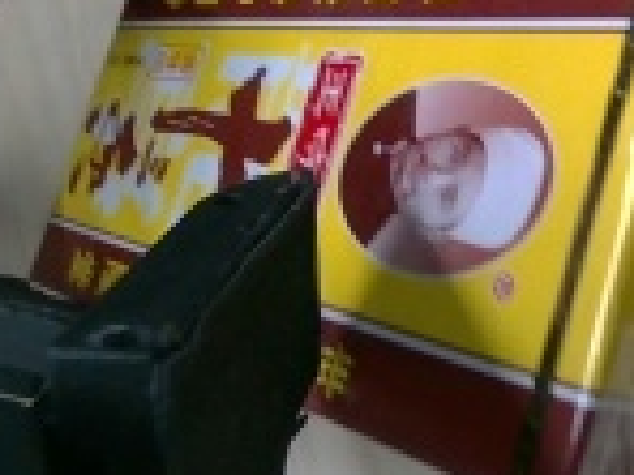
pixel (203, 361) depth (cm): 7.0
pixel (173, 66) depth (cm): 15.6
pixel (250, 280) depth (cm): 7.7
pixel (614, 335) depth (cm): 8.5
